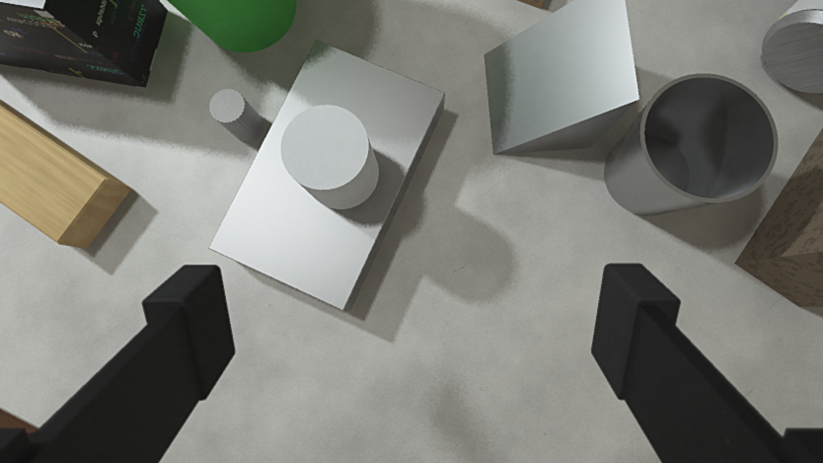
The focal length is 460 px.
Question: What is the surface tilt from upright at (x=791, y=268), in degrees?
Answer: roughly 0 deg

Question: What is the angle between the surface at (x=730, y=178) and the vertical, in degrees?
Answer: roughly 6 deg

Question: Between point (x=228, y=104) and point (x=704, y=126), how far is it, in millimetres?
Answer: roughly 257 mm

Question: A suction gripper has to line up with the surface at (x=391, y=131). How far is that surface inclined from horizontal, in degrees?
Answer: roughly 0 deg

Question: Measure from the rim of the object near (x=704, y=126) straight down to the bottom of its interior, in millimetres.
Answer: roughly 57 mm

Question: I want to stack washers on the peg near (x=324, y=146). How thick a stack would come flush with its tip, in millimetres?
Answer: roughly 42 mm

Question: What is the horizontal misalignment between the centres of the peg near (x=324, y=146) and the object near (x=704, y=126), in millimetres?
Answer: roughly 176 mm

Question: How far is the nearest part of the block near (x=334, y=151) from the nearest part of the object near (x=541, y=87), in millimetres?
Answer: roughly 27 mm

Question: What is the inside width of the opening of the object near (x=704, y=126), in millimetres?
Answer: roughly 58 mm

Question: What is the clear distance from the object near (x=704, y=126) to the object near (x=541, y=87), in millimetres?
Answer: roughly 5 mm

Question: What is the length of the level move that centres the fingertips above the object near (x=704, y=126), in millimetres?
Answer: roughly 153 mm

